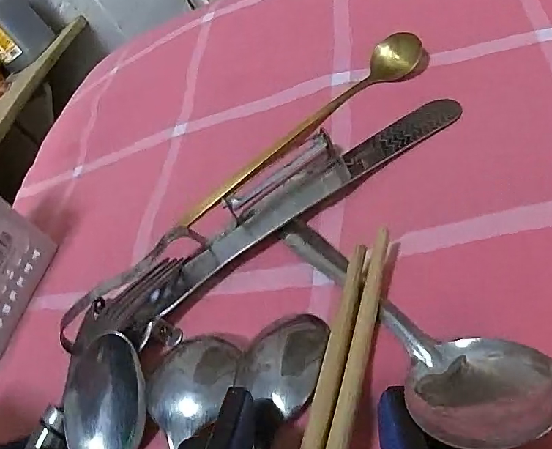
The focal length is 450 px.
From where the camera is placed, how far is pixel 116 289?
20.6cm

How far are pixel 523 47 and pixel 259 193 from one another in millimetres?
133

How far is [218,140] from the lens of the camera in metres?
0.233

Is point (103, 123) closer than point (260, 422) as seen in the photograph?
No

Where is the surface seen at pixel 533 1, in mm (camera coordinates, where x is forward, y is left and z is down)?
(176, -121, -115)

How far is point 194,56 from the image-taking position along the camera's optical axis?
0.290 m

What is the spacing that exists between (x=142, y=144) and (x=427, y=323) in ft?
0.697

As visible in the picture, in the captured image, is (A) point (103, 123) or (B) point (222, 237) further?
(A) point (103, 123)

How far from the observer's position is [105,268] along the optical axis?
8.80 inches

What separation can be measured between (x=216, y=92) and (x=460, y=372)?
0.212 metres

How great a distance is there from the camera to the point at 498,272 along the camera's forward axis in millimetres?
115

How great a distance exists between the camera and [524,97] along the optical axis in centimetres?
15.0

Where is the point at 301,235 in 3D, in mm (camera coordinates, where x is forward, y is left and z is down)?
(167, -10, 4)

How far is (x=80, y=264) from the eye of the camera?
0.238 meters

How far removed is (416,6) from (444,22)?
0.077 ft

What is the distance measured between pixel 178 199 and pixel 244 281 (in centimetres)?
7.2

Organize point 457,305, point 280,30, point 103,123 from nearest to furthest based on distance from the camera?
point 457,305
point 280,30
point 103,123

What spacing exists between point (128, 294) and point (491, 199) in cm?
14.8

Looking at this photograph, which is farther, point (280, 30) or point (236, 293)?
point (280, 30)

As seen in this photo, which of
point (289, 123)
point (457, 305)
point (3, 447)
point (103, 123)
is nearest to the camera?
point (457, 305)

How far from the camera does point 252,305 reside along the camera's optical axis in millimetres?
163

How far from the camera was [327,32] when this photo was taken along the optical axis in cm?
23.6

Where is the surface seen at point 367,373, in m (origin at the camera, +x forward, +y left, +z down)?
(0.121, -0.026, 0.042)
